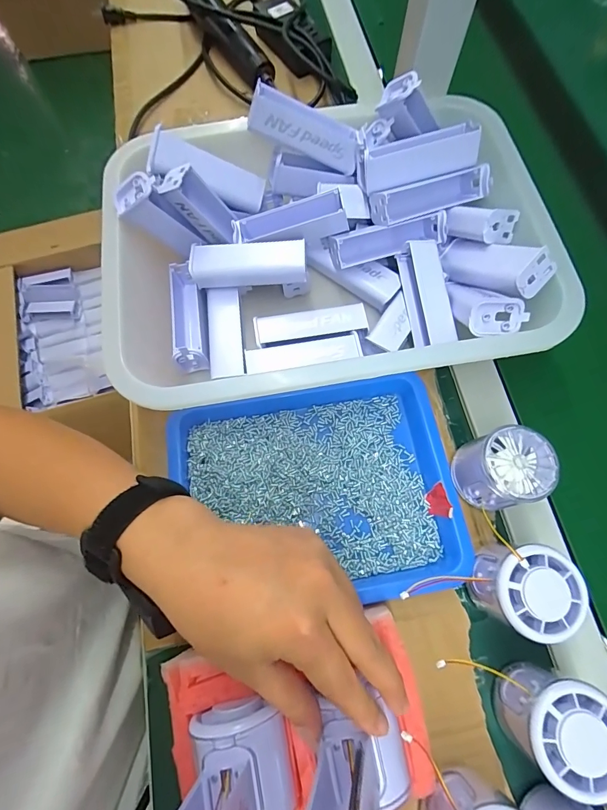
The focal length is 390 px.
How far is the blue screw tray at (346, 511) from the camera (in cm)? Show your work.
Edge pixels: (169, 476), (438, 431)
Physical span ≈ 21.7 cm
Apparent span = √((438 - 169)² + (476 - 431)²) = 273 px
Depth = focal length · physical span / apparent span = 390 · 21.7 / 273 = 31.0 cm
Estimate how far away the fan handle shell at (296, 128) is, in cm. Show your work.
Edge pixels: (251, 104), (356, 155)
Physical span ≈ 10.3 cm
Apparent span = √((356 - 251)² + (155 - 104)²) = 117 px
Depth = focal length · physical span / apparent span = 390 · 10.3 / 117 = 34.3 cm
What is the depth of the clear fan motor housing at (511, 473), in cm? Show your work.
Edge pixels: (451, 468), (559, 468)
Physical span ≈ 8.4 cm
Apparent span = 559 - 451 = 108 px
Depth = focal length · physical span / apparent span = 390 · 8.4 / 108 = 30.3 cm
